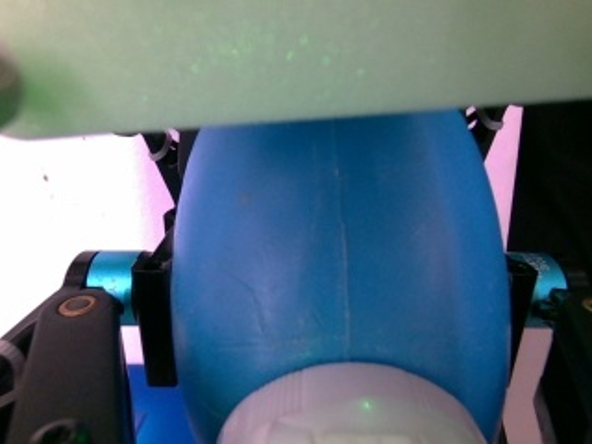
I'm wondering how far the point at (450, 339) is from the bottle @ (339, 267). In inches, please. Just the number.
0.8
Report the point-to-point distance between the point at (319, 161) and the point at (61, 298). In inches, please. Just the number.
2.1
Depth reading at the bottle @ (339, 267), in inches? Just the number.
2.5
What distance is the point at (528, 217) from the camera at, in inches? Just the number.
13.8
